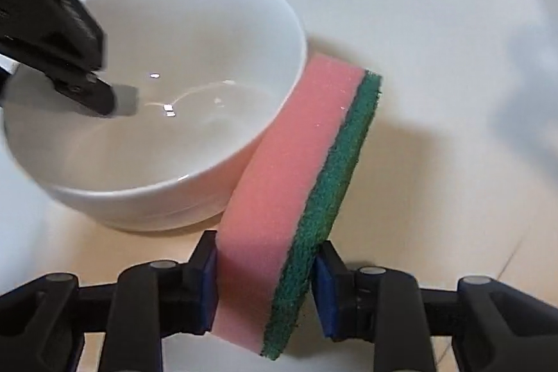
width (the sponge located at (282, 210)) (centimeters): 2.9
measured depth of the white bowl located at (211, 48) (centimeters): 29.0
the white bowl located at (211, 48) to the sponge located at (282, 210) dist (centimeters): 17.9
